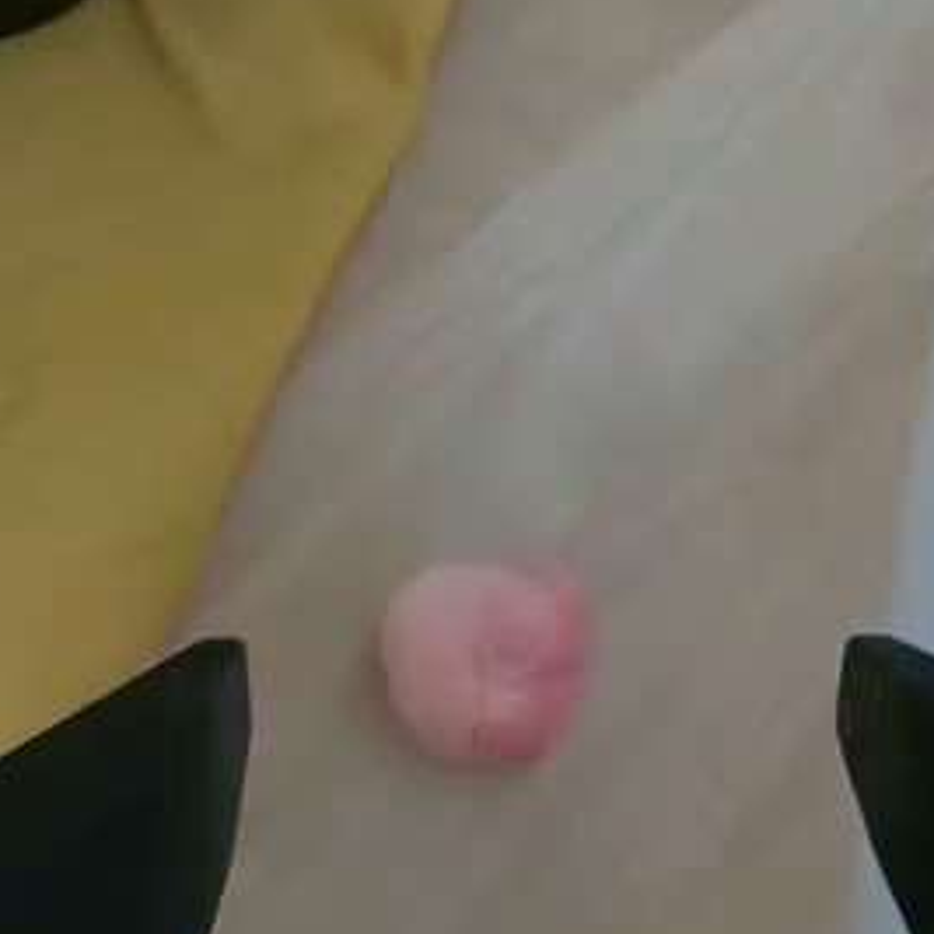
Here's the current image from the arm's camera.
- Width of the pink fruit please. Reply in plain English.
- About 2.8 cm.
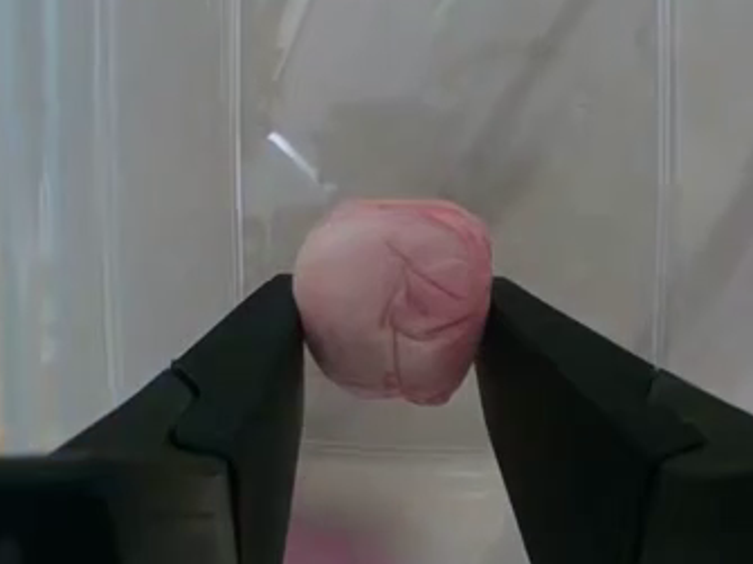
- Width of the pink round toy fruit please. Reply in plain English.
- About 2.5 cm.
